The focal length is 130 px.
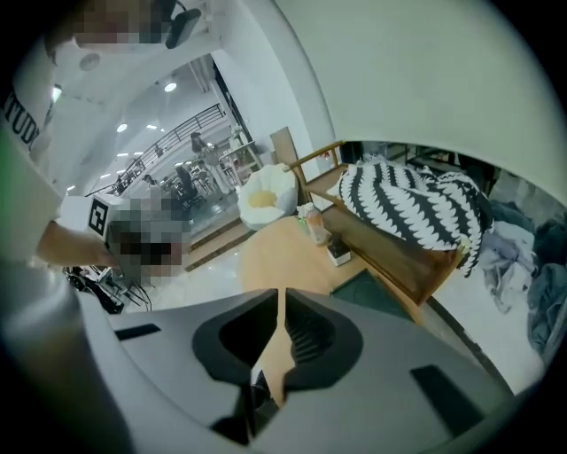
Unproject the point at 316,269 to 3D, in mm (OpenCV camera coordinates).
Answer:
(151, 187, 536)

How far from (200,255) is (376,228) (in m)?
2.046

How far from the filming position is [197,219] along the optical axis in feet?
8.765

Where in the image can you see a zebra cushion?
(412, 208)

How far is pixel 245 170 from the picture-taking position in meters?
2.186

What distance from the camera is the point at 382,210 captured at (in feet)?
0.857

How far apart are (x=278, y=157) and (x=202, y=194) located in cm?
268.8

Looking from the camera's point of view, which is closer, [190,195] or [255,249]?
[255,249]

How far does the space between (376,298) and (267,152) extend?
2.292 meters

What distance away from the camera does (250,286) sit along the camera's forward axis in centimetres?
59.1

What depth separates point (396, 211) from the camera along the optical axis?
233mm

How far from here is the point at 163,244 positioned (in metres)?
0.186

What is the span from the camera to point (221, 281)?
1.372 metres

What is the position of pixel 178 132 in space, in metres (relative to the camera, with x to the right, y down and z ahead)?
(-4.340, -3.920, 4.192)

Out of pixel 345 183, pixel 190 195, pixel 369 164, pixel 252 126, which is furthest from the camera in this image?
pixel 190 195

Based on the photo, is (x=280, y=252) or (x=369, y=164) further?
(x=280, y=252)

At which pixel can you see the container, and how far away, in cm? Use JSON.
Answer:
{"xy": [379, 293], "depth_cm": 30.2}

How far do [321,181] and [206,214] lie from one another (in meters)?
2.640

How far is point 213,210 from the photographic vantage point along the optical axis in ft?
8.573
